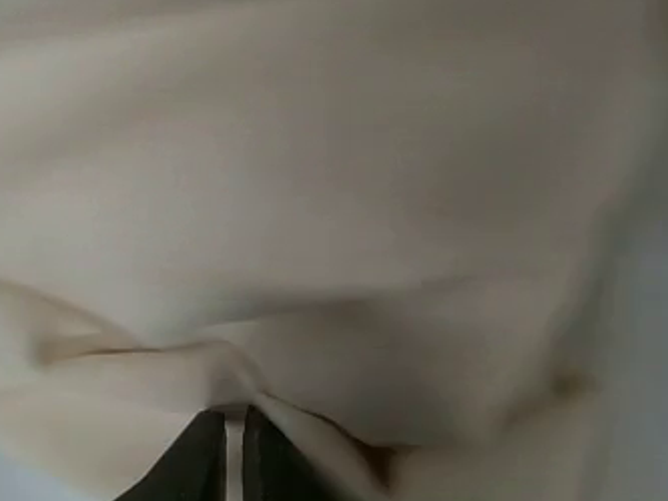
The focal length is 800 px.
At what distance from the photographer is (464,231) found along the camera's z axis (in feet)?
0.402

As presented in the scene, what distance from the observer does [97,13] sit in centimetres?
15.9

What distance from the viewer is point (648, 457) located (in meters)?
0.125

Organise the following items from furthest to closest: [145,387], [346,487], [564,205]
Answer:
[145,387] > [346,487] > [564,205]

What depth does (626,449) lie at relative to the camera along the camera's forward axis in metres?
0.126

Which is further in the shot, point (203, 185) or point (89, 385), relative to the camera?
point (89, 385)

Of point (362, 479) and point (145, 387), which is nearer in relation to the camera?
point (362, 479)

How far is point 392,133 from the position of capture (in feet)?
0.414

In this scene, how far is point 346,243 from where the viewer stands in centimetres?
13.5

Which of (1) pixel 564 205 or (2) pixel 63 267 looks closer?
(1) pixel 564 205

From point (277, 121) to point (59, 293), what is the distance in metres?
0.083

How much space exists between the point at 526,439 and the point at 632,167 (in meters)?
0.046

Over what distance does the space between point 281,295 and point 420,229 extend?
0.031 metres

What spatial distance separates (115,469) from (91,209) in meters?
0.072

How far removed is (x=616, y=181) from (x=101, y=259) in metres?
0.109

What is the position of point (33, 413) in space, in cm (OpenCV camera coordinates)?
(-8.4, 4.6, 21.3)

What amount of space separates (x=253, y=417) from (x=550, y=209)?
59mm

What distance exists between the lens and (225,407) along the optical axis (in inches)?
6.18

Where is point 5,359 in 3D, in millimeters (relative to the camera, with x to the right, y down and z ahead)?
(-91, 30, 211)

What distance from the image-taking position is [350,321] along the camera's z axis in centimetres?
13.7

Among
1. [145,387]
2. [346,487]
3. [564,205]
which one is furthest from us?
[145,387]

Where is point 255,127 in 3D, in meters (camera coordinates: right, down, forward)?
(-0.014, -0.021, 0.141)

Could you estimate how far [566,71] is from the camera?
0.358 feet
